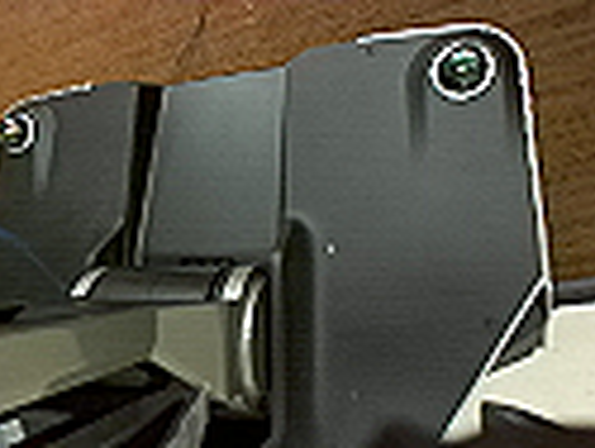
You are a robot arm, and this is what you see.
Looking at point (511, 331) and point (121, 21), the camera sits closer to point (511, 331).
Looking at point (69, 188) and point (411, 278), the camera sits closer to point (411, 278).
Looking at point (154, 374) and point (307, 374), the camera sits closer to point (154, 374).
Point (464, 173) sits 40 cm from the camera.
